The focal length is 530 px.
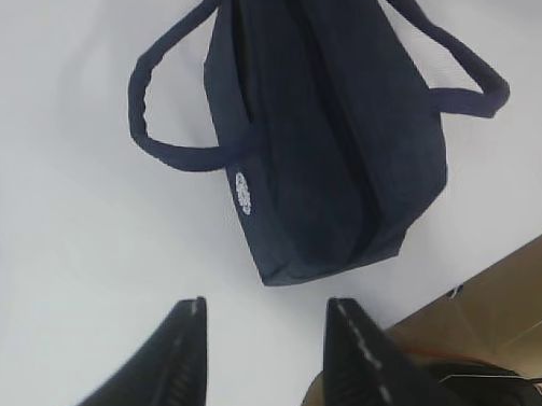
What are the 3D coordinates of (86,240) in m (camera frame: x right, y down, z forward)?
(-0.161, 0.033, 0.461)

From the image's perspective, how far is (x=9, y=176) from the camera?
0.47 m

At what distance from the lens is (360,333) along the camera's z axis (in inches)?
3.91

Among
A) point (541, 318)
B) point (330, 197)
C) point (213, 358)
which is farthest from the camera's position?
point (541, 318)

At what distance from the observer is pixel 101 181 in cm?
47.8

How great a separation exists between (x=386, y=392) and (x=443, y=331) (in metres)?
1.19

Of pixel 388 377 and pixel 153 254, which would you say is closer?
pixel 388 377

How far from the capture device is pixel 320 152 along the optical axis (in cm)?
29.9

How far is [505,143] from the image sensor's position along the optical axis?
0.51 m

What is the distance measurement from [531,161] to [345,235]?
29.2 cm

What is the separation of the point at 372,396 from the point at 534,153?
0.49 metres

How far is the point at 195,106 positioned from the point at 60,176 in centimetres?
13.9

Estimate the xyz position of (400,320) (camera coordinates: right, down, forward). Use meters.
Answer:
(0.110, 0.100, 0.456)

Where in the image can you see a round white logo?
(242, 193)

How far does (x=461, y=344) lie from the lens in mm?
1182

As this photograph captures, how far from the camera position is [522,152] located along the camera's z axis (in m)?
0.51

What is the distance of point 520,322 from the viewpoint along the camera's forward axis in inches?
47.37

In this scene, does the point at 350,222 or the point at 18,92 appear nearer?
the point at 350,222
